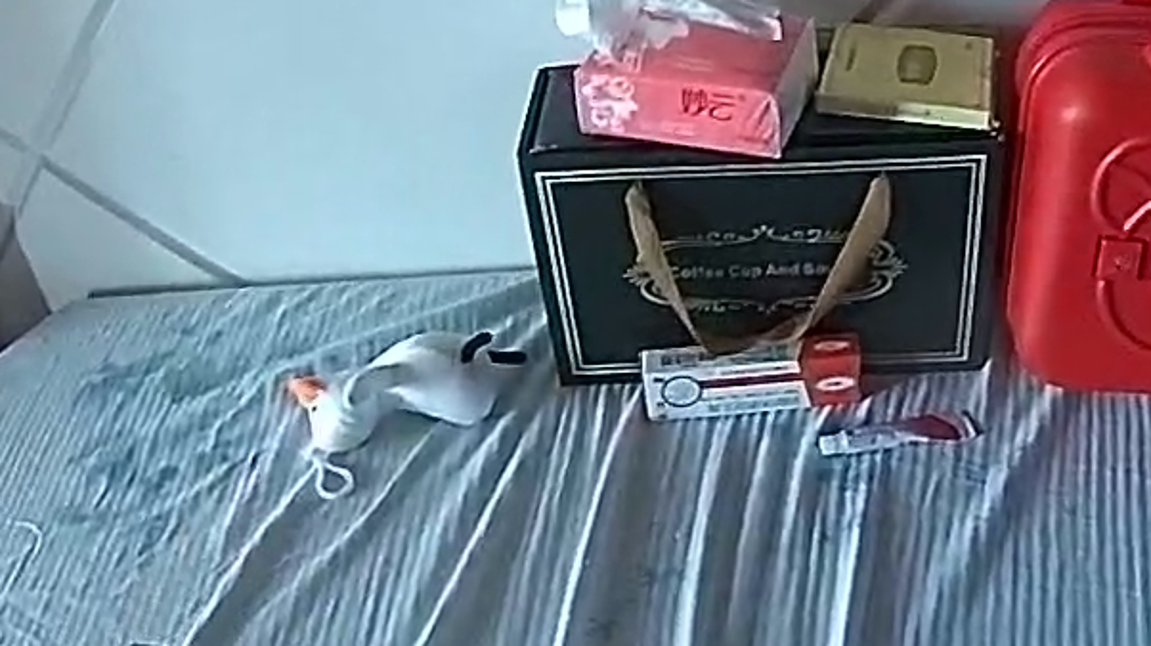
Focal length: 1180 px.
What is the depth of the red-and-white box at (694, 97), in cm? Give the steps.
Physical size ≈ 7.0 cm
Endpoints: (694, 23), (694, 148)
Size in pixels = 148 − 23 = 125 px
Distance = focal length × physical size ÷ size in pixels = 1180 × 7.0 ÷ 125 = 66.1 cm
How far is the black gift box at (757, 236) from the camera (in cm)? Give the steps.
Physical size ≈ 28.6 cm
Endpoints: (532, 222), (999, 252)
Size in pixels = √((999 − 532)² + (252 − 222)²) = 468 px
Distance = focal length × physical size ÷ size in pixels = 1180 × 28.6 ÷ 468 = 72.1 cm
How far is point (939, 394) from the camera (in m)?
0.756
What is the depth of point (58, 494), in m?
0.743
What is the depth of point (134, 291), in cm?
91.7
